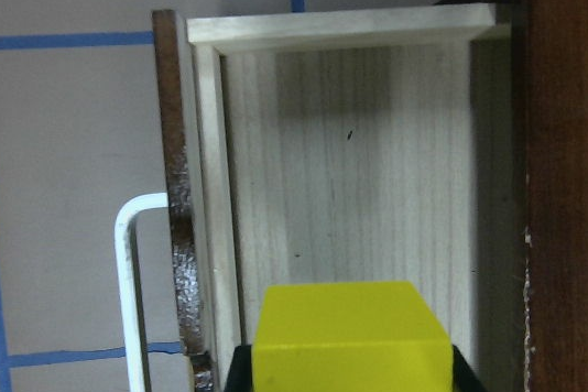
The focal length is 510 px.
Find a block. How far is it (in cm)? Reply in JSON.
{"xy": [352, 357], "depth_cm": 12.5}
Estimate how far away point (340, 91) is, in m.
0.275
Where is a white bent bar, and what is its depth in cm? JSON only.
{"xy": [124, 237], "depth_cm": 25.4}
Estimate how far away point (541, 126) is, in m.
0.198
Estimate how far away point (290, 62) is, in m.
0.271
